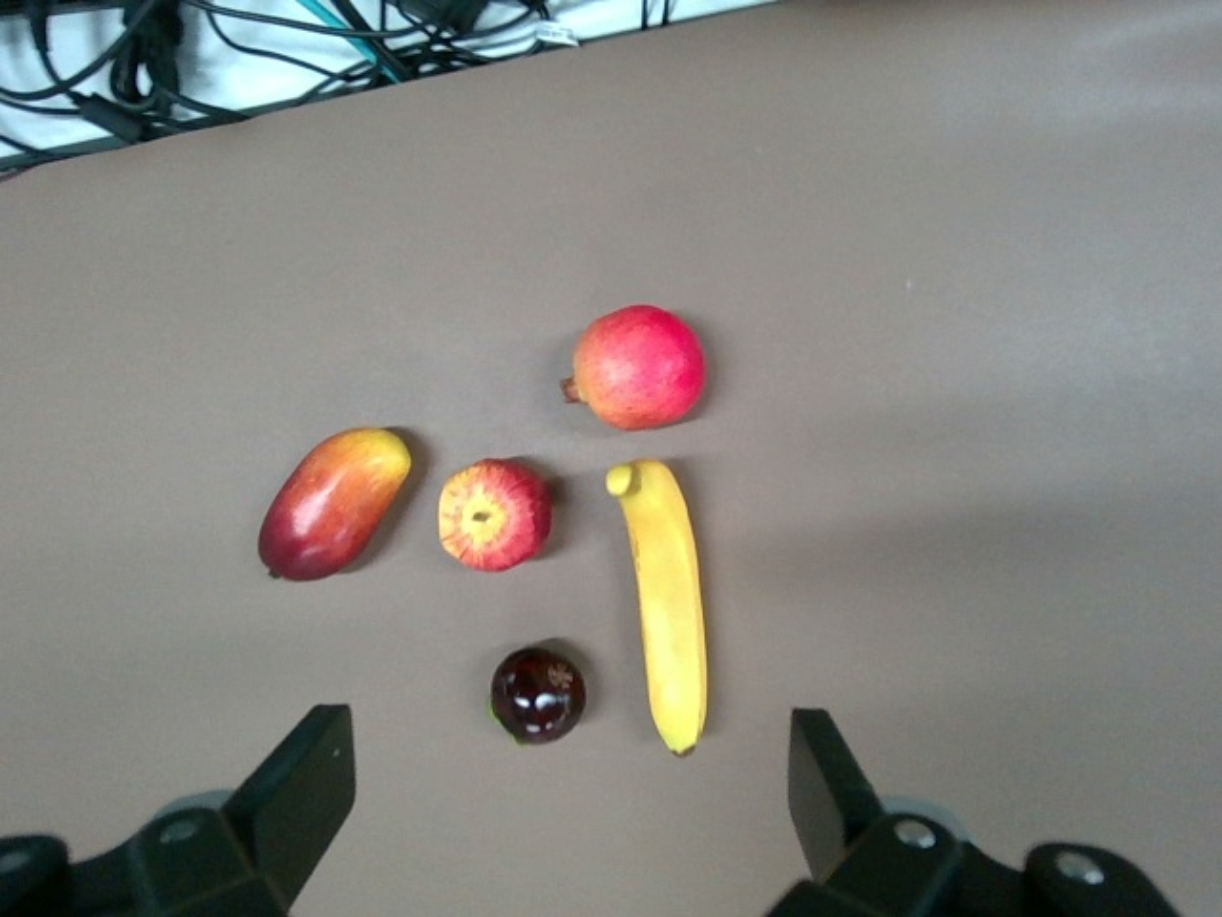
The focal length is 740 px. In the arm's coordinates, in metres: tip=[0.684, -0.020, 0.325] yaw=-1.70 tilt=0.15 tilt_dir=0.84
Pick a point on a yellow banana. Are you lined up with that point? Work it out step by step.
Yellow banana: pixel (663, 602)
Where the gripper would land: (660, 567)
Gap right in the picture ≈ 0.001 m
Gap up in the picture ≈ -0.021 m
Picture right, in the arm's axes = (cos(yaw), sin(yaw)) = (cos(-1.70), sin(-1.70)) = (-0.129, -0.992)
Picture up, in the arm's axes = (-sin(yaw), cos(yaw)) = (0.992, -0.129)
Move = gap right × picture right + gap up × picture up = 0.001 × (-0.129, -0.992) + (-0.021) × (0.992, -0.129) = (-0.021, 0.002) m
New position = tip + move = (0.684, -0.020) + (-0.021, 0.002) = (0.663, -0.018) m
Length of the move = √((-0.021)² + 0.002²) = 0.021 m
Lined up (within 0.02 m)? 0.021 ≥ 0.02, so no
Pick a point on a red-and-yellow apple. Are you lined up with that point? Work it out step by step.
Red-and-yellow apple: pixel (493, 514)
Where the gripper would land: (660, 567)
Gap right in the picture ≈ -0.097 m
Gap up in the picture ≈ 0.035 m
Picture right, in the arm's axes = (cos(yaw), sin(yaw)) = (cos(-1.70), sin(-1.70)) = (-0.129, -0.992)
Picture up, in the arm's axes = (-sin(yaw), cos(yaw)) = (0.992, -0.129)
Move = gap right × picture right + gap up × picture up = -0.097 × (-0.129, -0.992) + 0.035 × (0.992, -0.129) = (0.047, 0.092) m
New position = tip + move = (0.684, -0.020) + (0.047, 0.092) = (0.731, 0.072) m
Length of the move = √(0.047² + 0.092²) = 0.103 m
Lined up (within 0.02 m)? 0.103 ≥ 0.02, so no
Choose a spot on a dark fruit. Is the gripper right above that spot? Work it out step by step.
Dark fruit: pixel (537, 692)
Where the gripper would land: (660, 567)
Gap right in the picture ≈ -0.078 m
Gap up in the picture ≈ -0.076 m
Picture right, in the arm's axes = (cos(yaw), sin(yaw)) = (cos(-1.70), sin(-1.70)) = (-0.129, -0.992)
Picture up, in the arm's axes = (-sin(yaw), cos(yaw)) = (0.992, -0.129)
Move = gap right × picture right + gap up × picture up = -0.078 × (-0.129, -0.992) + (-0.076) × (0.992, -0.129) = (-0.065, 0.087) m
New position = tip + move = (0.684, -0.020) + (-0.065, 0.087) = (0.619, 0.067) m
Length of the move = √((-0.065)² + 0.087²) = 0.109 m
Lined up (within 0.02 m)? 0.109 ≥ 0.02, so no
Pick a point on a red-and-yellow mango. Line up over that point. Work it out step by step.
Red-and-yellow mango: pixel (333, 501)
Where the gripper would land: (660, 567)
Gap right in the picture ≈ -0.203 m
Gap up in the picture ≈ 0.044 m
Picture right, in the arm's axes = (cos(yaw), sin(yaw)) = (cos(-1.70), sin(-1.70)) = (-0.129, -0.992)
Picture up, in the arm's axes = (-sin(yaw), cos(yaw)) = (0.992, -0.129)
Move = gap right × picture right + gap up × picture up = -0.203 × (-0.129, -0.992) + 0.044 × (0.992, -0.129) = (0.070, 0.196) m
New position = tip + move = (0.684, -0.020) + (0.070, 0.196) = (0.754, 0.176) m
Length of the move = √(0.070² + 0.196²) = 0.208 m
Lined up before the move (within 0.02 m)? 0.208 ≥ 0.02, so no
